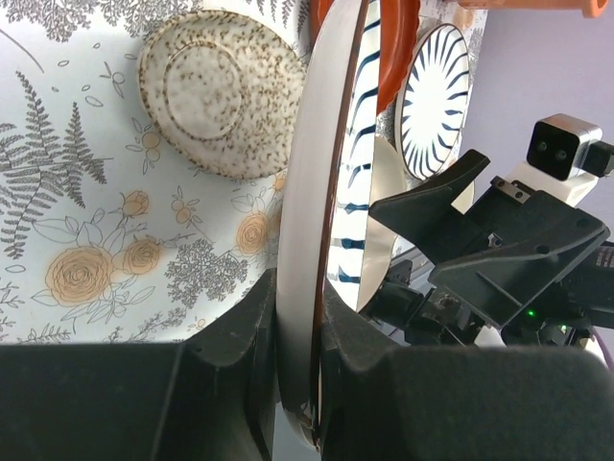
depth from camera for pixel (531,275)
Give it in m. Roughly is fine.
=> The camera is 0.26 m from pixel (531,275).
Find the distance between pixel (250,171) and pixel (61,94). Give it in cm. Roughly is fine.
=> 14 cm or so.
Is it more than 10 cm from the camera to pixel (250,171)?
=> Yes.
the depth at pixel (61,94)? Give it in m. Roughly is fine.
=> The depth is 0.20 m.
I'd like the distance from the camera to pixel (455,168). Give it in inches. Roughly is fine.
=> Estimated at 13 in.
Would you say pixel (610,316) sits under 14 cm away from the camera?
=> No.
